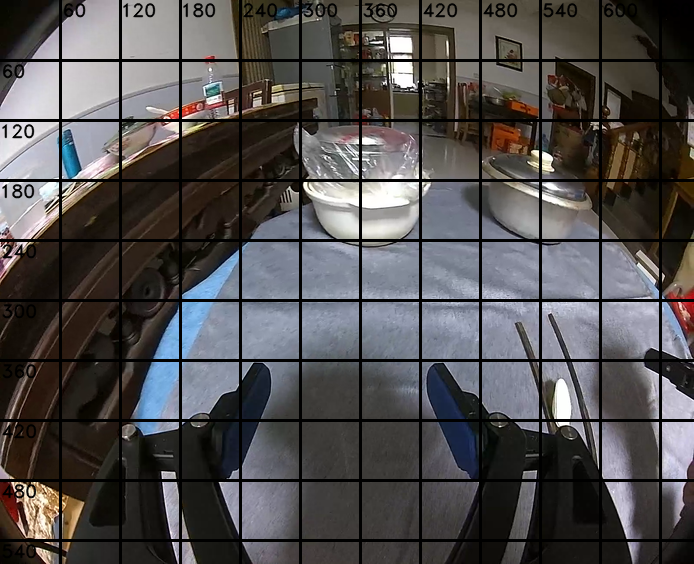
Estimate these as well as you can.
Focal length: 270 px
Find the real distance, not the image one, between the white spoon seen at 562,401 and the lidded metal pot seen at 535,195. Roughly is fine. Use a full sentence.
The real-world distance between the white spoon seen at 562,401 and the lidded metal pot seen at 535,195 is approximately 29 centimeters.
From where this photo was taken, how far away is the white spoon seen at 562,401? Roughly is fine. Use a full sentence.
The distance between the lens and the white spoon seen at 562,401 is 17 centimeters.
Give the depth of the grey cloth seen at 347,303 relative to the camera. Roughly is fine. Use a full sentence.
The estimated depth of the grey cloth seen at 347,303 from the camera is 29 centimeters.
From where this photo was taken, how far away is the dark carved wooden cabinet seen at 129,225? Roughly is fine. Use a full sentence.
The camera is separated from the dark carved wooden cabinet seen at 129,225 by 21 centimeters.
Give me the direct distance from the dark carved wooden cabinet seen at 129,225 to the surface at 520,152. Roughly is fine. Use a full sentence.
The straight-line distance between the dark carved wooden cabinet seen at 129,225 and the surface at 520,152 is 434 centimeters.
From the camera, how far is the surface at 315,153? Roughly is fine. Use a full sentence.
Relative to the camera, the surface at 315,153 sits at a depth of 30 centimeters.
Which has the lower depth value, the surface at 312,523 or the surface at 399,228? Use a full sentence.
Looking at the surface at 312,523 and the surface at 399,228, what sits nearer the lens is the surface at 312,523.
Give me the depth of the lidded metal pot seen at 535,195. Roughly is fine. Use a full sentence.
From the lens, the lidded metal pot seen at 535,195 is about 30 centimeters away.
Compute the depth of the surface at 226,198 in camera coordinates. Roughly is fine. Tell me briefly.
The surface at 226,198 is at a depth of 38 centimeters.
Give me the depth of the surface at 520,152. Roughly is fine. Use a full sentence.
The surface at 520,152 has a depth from the camera of 285 centimeters.
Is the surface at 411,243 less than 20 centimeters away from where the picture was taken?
No
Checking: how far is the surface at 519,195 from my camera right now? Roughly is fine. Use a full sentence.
Looking through the camera, the surface at 519,195 is about 33 centimeters away.
